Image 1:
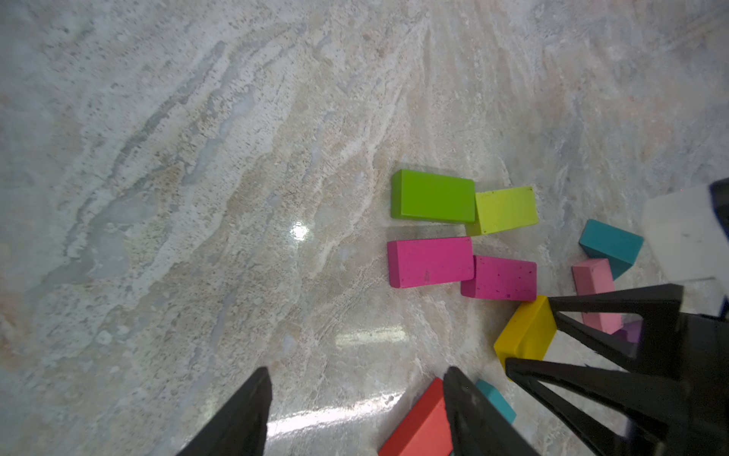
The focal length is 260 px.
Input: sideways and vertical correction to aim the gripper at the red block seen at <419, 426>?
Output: Right: 3.8 centimetres, down: 8.5 centimetres
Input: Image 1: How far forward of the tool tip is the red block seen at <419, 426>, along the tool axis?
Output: 2.9 centimetres
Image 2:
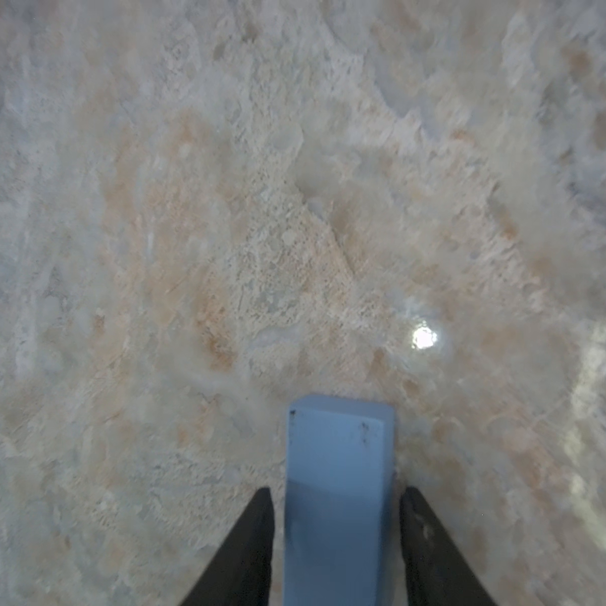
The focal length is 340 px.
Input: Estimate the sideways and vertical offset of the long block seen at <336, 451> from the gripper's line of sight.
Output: Left: 0.1 centimetres, up: 1.6 centimetres
